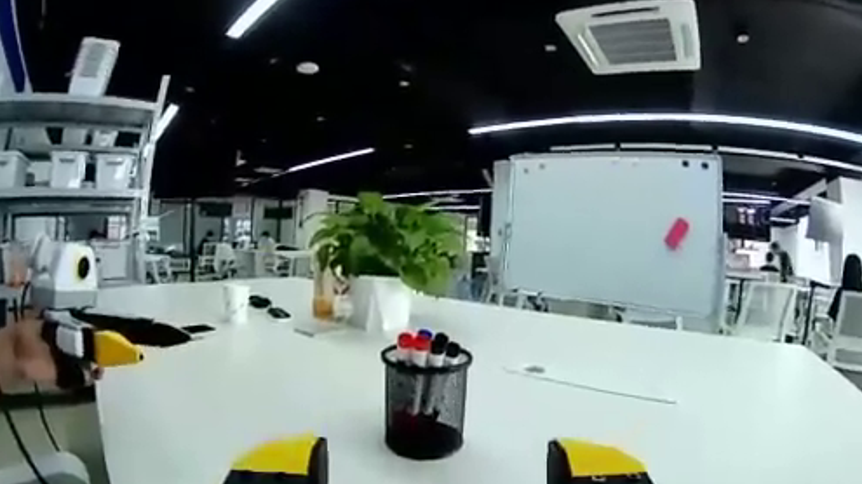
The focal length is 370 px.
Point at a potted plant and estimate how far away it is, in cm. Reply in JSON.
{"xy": [390, 248], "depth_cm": 78.8}
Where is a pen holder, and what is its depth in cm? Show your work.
Location: (425, 399)
Edge pixels: (385, 402), (463, 405)
Span in the image = √((463 - 385)² + (405 - 402)²) = 78 px
Physical span ≈ 7.4 cm
Depth = focal length × physical span / span in the image = 370 × 7.4 / 78 = 35.1 cm
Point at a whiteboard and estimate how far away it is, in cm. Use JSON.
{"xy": [592, 216], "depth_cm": 130.0}
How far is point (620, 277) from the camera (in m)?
1.236
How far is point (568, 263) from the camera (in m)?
1.374
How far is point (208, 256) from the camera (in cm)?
541.4
